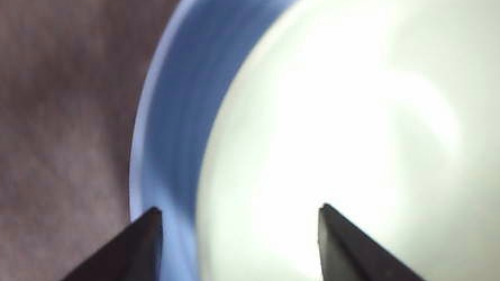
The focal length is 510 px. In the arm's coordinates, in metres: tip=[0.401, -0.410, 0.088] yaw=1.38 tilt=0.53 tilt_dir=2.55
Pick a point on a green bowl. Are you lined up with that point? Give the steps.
Green bowl: at (402, 155)
Going straight down, the gripper lands at: (222, 210)
Gap right in the picture ~ 0.072 m
Gap up in the picture ~ 0.017 m
Picture right, in the arm's axes = (cos(yaw), sin(yaw)) = (cos(1.38), sin(1.38)) = (0.190, 0.982)
Picture up, in the arm's axes = (-sin(yaw), cos(yaw)) = (-0.982, 0.190)
Move = gap right * picture right + gap up * picture up = 0.072 * (0.190, 0.982) + 0.017 * (-0.982, 0.190) = (-0.003, 0.074) m
New position = tip + move = (0.401, -0.410) + (-0.003, 0.074) = (0.398, -0.336) m
Distance to move = sqrt((-0.003)**2 + 0.074**2) = 0.074 m
Lined up (within 0.02 m)? 0.074 >= 0.02, so no
